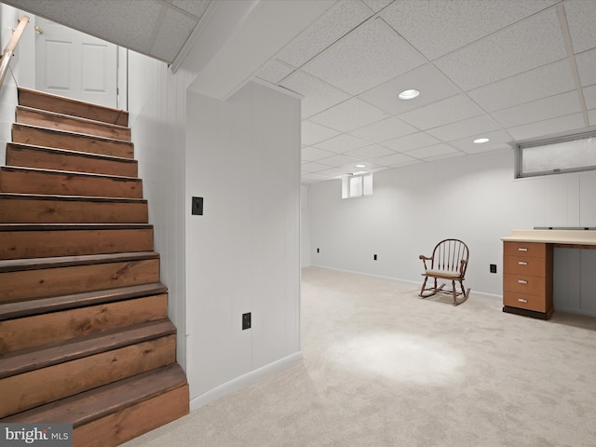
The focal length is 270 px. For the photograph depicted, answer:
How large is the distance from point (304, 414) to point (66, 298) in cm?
164

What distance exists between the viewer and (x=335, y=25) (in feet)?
4.91

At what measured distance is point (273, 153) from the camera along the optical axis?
2.16 metres

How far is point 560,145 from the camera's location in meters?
3.63

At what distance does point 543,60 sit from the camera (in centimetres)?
181

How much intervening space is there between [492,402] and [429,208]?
3699mm

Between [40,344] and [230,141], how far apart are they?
1.65 metres

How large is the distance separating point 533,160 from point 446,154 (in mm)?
1118

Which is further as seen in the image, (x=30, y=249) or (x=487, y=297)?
(x=487, y=297)

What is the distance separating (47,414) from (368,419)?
1.71 meters

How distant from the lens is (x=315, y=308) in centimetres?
373

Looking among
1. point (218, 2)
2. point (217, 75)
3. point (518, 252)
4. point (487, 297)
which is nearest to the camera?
point (218, 2)

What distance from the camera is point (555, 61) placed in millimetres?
1836

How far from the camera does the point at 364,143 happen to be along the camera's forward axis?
376 cm

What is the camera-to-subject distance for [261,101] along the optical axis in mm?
2086

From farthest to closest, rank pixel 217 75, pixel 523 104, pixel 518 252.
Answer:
pixel 518 252
pixel 523 104
pixel 217 75

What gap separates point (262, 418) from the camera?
1.62 metres

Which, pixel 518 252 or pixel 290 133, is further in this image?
pixel 518 252

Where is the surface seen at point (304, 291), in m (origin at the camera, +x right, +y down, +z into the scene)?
(0.12, 1.19, 4.71)

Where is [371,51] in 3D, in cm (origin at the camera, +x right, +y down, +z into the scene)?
(47, -111, 173)

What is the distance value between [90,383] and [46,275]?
28.6 inches

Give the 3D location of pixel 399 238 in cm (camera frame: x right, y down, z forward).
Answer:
(204, 31, 539)
